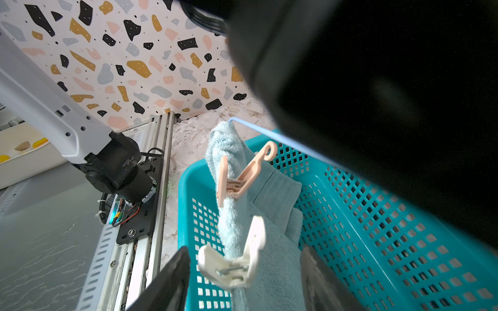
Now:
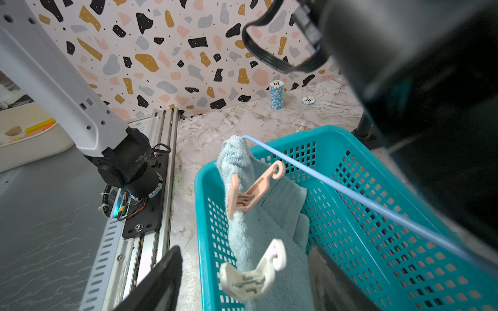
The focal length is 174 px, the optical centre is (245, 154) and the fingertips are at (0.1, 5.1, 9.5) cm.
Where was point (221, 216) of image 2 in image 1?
[209, 217]
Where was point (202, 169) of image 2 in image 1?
[190, 167]
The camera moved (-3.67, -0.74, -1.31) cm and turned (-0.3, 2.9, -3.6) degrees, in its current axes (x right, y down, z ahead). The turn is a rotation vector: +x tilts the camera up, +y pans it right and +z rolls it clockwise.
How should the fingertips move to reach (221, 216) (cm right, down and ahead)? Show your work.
Match in image 1: (209, 217)
Lens distortion: small
Without the rotation = (209, 217) rotated by (0.3, -2.9, 3.6) degrees = (196, 214)
Shift in x = 196 - 221 = -25 px
Pixels from centre = 196 - 245 = -49 px
Depth = (focal length * move right - pixels from centre * move ahead) / shift = (174 * (-3.67) - (-49) * (-1.31)) / (-25) = (-638.58 - 64.19) / (-25) = -702.77 / (-25) = 28.1 cm
Right of the camera: about -3.8 cm
Down from the camera: about 9.3 cm
Offset = (right, down, depth) - fingertips = (-3.8, 9.3, 28.1) - (0.1, 5.1, 9.5) = (-3.9, 4.2, 18.6) cm
Between the fingers? no
